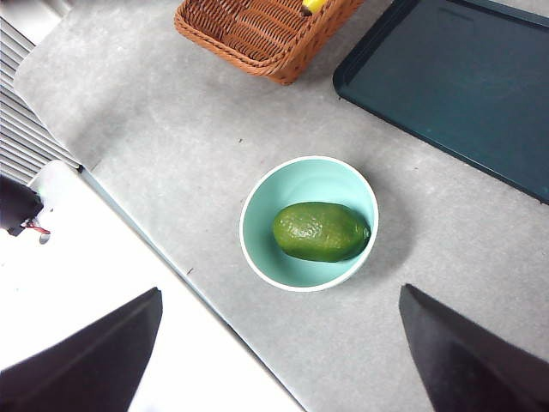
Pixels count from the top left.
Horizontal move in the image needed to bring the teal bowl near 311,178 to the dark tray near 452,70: right.
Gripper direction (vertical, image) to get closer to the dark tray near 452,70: up.
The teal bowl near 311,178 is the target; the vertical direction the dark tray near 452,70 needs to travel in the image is down.
